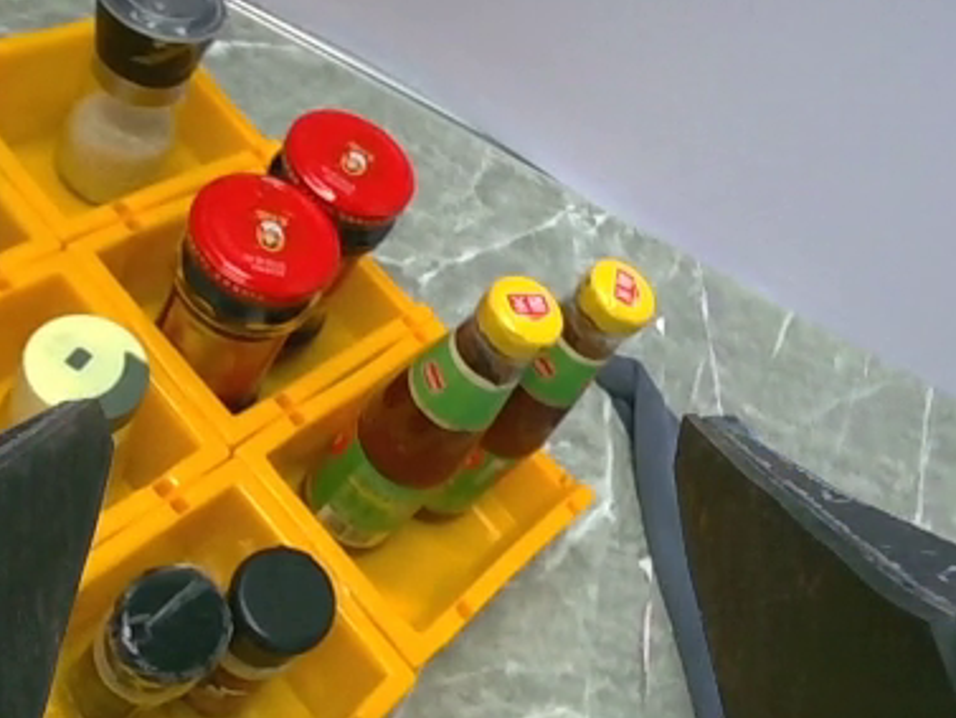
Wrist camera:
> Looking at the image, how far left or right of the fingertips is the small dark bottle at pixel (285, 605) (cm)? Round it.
left by 5 centimetres
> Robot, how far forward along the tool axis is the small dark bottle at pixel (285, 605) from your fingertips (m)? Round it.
0.06 metres
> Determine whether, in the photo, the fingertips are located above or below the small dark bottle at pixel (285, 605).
above
